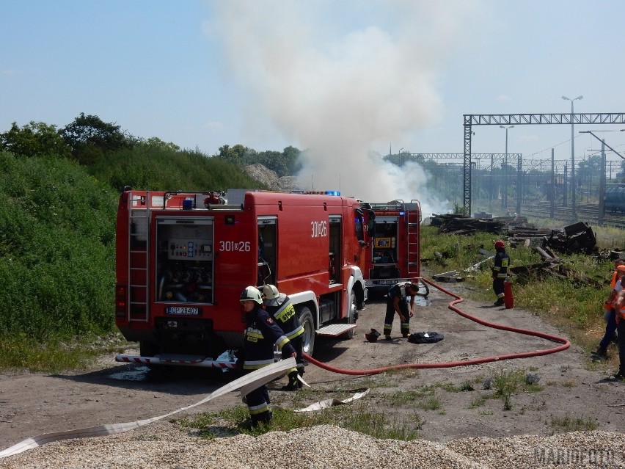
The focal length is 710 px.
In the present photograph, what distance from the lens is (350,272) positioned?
14.0 meters

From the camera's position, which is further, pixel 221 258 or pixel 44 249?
pixel 44 249

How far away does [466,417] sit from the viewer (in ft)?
26.9

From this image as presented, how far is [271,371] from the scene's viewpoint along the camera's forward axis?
7195 mm

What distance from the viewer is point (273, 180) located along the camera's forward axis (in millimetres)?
53594

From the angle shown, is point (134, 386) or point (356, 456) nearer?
point (356, 456)

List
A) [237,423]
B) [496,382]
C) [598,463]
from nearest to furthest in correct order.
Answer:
[598,463] → [237,423] → [496,382]

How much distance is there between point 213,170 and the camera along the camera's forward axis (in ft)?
122

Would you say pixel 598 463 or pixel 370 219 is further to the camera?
pixel 370 219

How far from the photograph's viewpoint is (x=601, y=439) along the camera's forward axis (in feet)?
22.1

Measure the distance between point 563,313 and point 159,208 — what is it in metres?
9.99

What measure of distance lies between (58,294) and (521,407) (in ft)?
28.0

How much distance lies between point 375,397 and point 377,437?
2201 millimetres

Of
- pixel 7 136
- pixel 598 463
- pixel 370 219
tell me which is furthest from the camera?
pixel 7 136

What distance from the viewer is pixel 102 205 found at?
20672mm

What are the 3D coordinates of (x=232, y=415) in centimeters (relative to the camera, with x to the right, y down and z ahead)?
(-89, 201, 791)

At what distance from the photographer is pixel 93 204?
20.8 meters

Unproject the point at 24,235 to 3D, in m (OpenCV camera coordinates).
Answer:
(-6.30, 0.03, 15.56)

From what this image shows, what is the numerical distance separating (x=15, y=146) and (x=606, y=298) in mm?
23400

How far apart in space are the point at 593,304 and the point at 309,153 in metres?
33.0

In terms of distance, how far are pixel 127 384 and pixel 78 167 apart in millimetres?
15590

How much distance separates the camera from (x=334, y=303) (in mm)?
13344

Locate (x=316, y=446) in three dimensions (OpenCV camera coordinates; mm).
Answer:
(36, 1898, 6363)
